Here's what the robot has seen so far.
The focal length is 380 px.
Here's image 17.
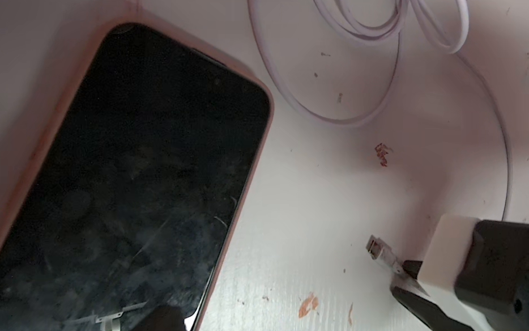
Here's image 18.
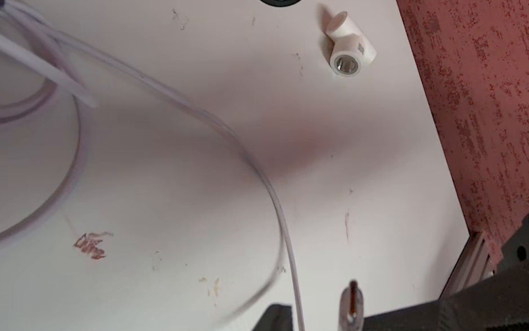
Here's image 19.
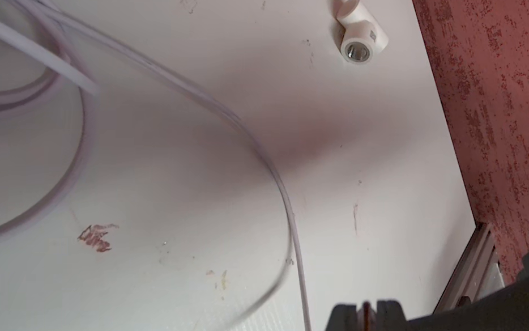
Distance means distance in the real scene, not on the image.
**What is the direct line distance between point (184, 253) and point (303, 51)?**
about 206 mm

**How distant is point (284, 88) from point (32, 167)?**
about 188 mm

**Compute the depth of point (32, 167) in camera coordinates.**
about 215 mm

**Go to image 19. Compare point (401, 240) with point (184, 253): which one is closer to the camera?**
point (184, 253)

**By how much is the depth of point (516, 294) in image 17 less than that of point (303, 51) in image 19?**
241 mm

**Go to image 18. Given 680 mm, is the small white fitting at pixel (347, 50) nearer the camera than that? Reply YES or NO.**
YES

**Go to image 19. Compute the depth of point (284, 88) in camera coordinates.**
about 344 mm

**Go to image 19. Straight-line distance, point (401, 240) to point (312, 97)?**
about 200 mm

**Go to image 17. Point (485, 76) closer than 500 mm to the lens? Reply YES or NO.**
YES

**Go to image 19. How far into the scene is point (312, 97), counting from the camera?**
about 369 mm

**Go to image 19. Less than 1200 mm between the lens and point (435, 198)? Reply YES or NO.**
YES

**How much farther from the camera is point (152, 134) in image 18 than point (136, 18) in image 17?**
110 mm

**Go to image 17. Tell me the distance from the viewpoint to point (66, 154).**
about 151 mm

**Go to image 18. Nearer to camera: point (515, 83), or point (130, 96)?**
point (130, 96)

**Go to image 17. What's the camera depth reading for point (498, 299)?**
about 133 mm

